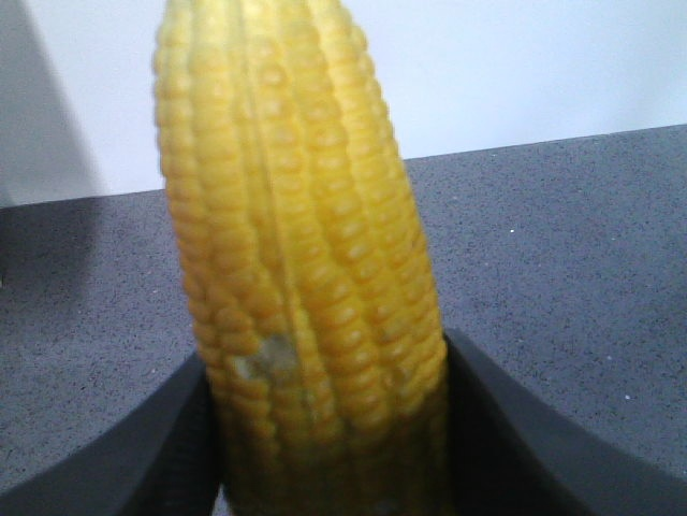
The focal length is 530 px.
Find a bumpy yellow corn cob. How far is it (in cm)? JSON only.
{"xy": [301, 269], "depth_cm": 8.7}
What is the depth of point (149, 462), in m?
0.073
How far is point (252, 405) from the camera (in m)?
0.093
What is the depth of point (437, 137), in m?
0.588
